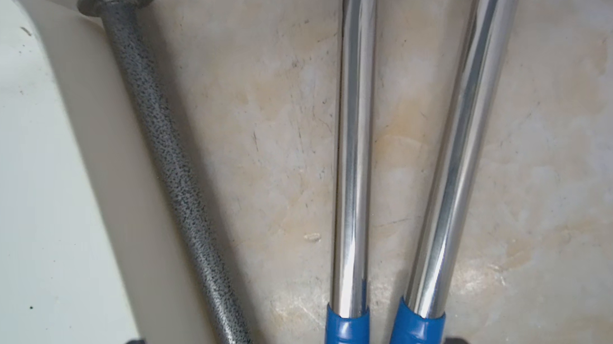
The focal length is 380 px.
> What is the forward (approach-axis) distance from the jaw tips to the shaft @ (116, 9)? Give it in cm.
15.5 cm
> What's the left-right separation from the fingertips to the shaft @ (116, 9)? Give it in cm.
left by 10.5 cm
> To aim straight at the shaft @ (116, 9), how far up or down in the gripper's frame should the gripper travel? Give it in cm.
up by 4.9 cm
